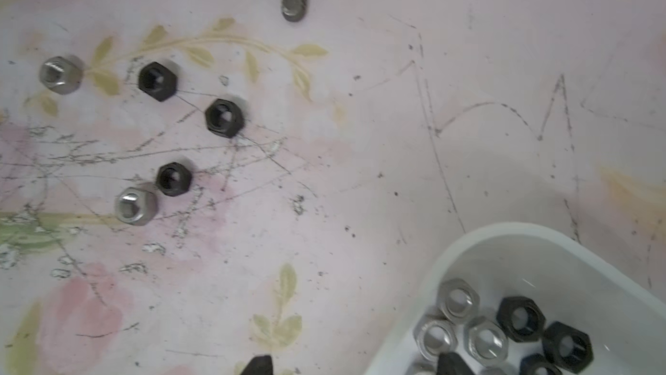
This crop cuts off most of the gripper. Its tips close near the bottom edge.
[request] What's the spacing between the jaw tips and the silver nut at [60, 72]?
A: 0.31 m
B: 0.18 m
[reply] A
[request] How far do the arm's fingertips sit from the black nut at [568, 344]?
A: 0.18 m
B: 0.10 m
[reply] A
